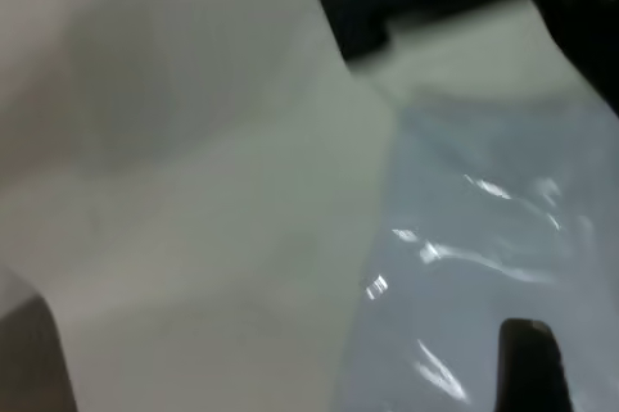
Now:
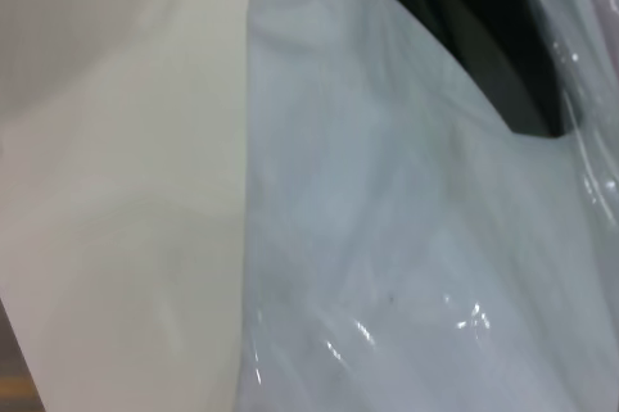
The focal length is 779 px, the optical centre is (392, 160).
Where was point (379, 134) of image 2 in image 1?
[500, 281]
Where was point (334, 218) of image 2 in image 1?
[441, 358]
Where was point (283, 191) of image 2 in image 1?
[389, 319]
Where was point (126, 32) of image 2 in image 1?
[242, 125]
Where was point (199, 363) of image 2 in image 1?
out of view
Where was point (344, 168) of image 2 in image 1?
[458, 309]
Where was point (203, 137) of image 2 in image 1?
[310, 247]
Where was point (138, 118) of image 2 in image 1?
[242, 213]
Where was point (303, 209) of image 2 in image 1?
[409, 342]
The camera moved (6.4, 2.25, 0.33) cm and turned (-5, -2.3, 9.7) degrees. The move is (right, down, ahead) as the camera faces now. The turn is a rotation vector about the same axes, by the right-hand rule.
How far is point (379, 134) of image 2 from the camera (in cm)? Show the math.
Match in image 1: (500, 281)
Lens distortion: small
With the camera's turn undone = (500, 281) rotated by (5, 2.3, -9.7) degrees = (544, 191)
Shift in x = 544 - 379 = 165 px
Pixels from centre = 544 - 392 = 152 px
Depth = (focal length * move right - pixels from centre * move ahead) / shift = (779 * 6.4 - 152 * 0.33) / 165 = (4985.6 - 50.16) / 165 = 4935.44 / 165 = 29.9 cm
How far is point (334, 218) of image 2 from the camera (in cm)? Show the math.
Match in image 1: (441, 358)
Lens distortion: small
With the camera's turn undone = (441, 358) rotated by (5, 2.3, -9.7) degrees = (498, 275)
Shift in x = 498 - 334 = 164 px
Pixels from centre = 498 - 392 = 106 px
Depth = (focal length * move right - pixels from centre * move ahead) / shift = (779 * 6.4 - 106 * 0.33) / 164 = (4985.6 - 34.98) / 164 = 4950.62 / 164 = 30.2 cm
